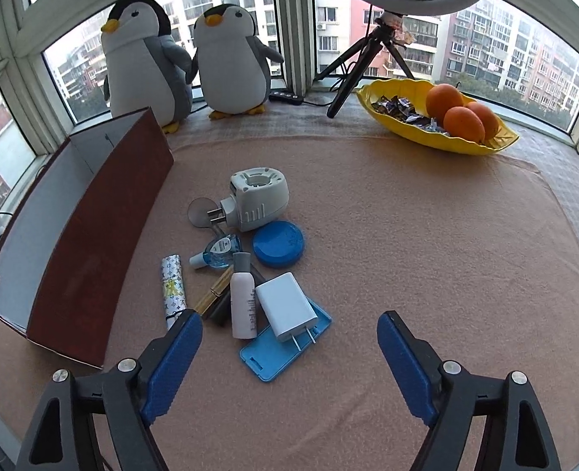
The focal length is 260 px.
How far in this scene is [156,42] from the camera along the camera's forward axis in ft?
1.04

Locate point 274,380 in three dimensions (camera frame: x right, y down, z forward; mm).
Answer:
(-12, 117, 188)

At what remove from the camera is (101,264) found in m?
0.21

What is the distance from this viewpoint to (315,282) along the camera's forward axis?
0.24 m

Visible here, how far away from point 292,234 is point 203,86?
1.107 ft

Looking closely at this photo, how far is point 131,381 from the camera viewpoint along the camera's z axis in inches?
2.40

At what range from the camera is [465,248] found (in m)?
0.24

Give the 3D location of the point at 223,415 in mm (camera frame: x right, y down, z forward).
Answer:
(-54, 147, 171)

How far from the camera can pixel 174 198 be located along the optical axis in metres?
0.32

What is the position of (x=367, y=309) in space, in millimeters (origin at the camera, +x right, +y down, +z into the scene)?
(70, 66, 218)

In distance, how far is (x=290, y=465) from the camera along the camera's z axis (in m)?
0.14

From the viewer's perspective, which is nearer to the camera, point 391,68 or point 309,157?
point 309,157

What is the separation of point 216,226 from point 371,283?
170 millimetres

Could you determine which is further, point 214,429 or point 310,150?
point 310,150

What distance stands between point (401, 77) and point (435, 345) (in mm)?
500

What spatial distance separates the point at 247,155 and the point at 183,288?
20.9cm

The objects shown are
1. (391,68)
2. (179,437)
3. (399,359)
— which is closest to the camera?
(399,359)

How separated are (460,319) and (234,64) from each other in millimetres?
464

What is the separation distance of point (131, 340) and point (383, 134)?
0.44 metres

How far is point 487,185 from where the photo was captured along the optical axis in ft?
0.98

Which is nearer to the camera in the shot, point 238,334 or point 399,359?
point 399,359

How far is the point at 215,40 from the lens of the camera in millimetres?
320

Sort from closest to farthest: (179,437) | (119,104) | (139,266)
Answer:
1. (179,437)
2. (139,266)
3. (119,104)
